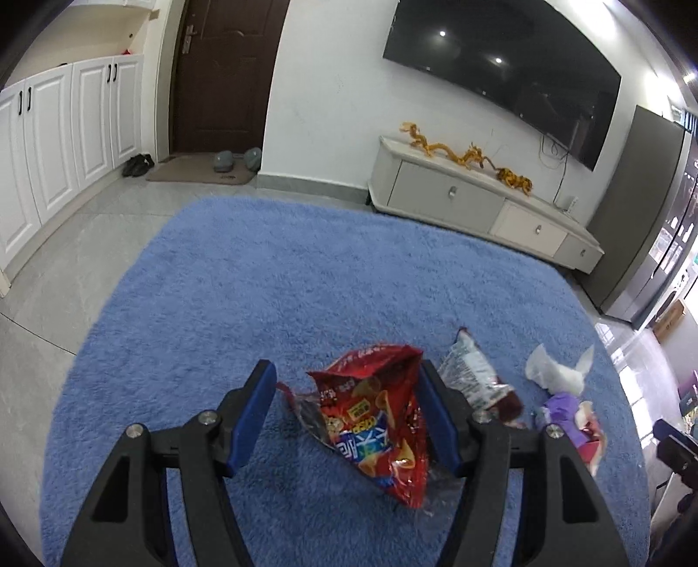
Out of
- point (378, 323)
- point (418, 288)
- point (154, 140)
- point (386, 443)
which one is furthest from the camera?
point (154, 140)

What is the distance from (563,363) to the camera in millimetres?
206

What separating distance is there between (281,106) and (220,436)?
1.402 m

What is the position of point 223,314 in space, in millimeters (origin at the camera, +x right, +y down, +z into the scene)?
(-83, 14, 169)

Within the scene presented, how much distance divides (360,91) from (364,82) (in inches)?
2.03

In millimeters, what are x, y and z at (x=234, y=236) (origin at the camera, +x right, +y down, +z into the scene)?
(-104, -54, 232)

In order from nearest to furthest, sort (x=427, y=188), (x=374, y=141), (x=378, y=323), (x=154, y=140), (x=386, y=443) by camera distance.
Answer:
(x=386, y=443)
(x=378, y=323)
(x=427, y=188)
(x=374, y=141)
(x=154, y=140)

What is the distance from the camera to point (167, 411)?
11.2 centimetres

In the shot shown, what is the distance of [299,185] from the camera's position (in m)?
1.344

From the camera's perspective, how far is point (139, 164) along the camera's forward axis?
1293 mm

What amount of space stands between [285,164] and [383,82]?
66.5 centimetres

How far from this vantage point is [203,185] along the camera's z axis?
1.304 metres

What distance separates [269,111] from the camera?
1.063 m

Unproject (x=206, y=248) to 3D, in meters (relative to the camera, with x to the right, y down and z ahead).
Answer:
(-0.123, -0.040, 0.211)

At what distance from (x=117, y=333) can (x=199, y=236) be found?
0.397ft

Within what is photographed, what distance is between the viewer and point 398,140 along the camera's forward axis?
3.813 feet

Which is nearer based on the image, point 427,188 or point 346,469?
point 346,469

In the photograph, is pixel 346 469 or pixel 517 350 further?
pixel 517 350

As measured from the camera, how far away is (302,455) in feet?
0.382

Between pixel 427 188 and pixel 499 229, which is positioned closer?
pixel 427 188

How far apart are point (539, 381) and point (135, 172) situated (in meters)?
2.153

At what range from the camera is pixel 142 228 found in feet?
3.079

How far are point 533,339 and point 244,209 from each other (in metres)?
0.336
